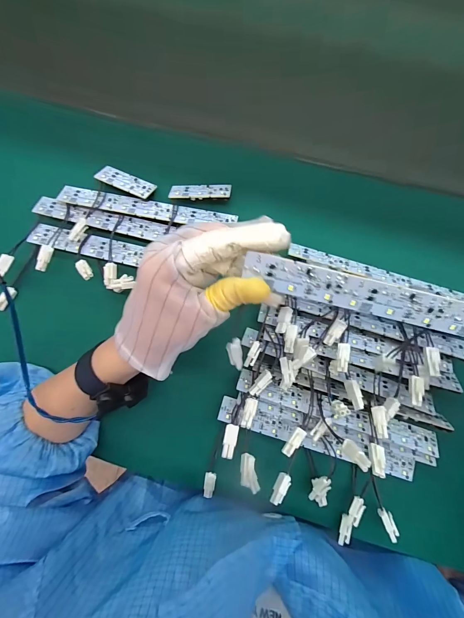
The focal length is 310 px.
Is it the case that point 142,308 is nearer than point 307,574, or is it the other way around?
point 142,308

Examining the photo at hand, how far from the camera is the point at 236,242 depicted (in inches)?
6.99

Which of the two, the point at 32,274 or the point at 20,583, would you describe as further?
the point at 32,274

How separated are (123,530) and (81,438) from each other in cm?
8.9

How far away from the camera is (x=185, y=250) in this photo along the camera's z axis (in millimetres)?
182

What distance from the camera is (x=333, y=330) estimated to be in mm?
281

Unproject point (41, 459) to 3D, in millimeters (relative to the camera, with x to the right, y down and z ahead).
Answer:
(-162, 128, 259)

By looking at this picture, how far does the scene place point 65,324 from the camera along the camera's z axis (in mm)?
367

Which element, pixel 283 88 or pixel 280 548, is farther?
pixel 283 88

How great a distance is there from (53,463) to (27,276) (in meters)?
0.195

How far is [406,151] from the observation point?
437 mm

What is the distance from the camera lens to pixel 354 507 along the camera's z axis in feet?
0.910

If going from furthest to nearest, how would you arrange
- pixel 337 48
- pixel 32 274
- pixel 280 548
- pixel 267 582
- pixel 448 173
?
pixel 337 48 > pixel 448 173 > pixel 32 274 > pixel 280 548 > pixel 267 582

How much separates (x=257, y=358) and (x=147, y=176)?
23.2cm

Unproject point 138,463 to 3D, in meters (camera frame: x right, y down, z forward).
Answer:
(-0.101, 0.167, 0.330)

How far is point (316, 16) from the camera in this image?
0.442 meters

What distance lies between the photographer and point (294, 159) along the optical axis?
336 millimetres

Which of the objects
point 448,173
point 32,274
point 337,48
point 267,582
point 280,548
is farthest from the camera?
point 337,48

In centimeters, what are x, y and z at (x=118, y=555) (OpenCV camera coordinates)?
(-9.1, 19.8, 24.5)

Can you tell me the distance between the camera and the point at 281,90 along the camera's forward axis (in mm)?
485

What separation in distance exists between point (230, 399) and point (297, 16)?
21.54 inches

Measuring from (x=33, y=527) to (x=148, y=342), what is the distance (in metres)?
0.170

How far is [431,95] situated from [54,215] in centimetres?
49.9
